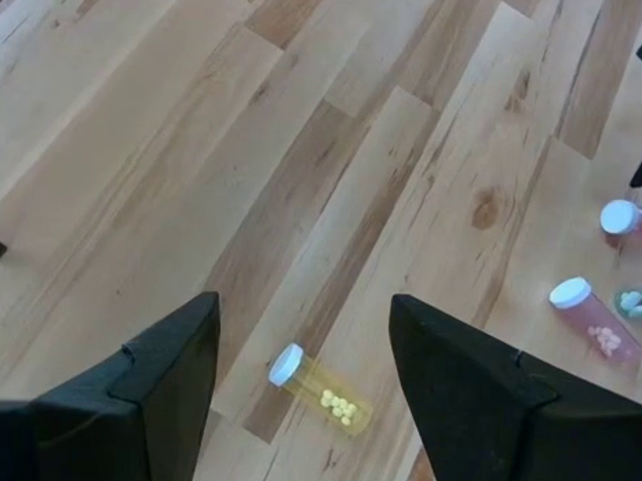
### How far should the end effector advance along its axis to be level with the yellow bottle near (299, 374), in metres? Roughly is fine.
0.14

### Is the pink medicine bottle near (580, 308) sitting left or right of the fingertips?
right

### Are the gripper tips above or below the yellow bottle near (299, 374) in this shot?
above

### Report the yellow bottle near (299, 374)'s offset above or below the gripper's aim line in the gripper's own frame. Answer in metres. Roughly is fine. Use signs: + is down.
0.12

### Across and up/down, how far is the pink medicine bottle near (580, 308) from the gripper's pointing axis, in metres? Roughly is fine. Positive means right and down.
(0.21, 0.10)

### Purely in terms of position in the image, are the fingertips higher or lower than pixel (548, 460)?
higher

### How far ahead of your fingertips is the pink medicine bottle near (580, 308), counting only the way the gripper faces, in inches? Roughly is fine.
7

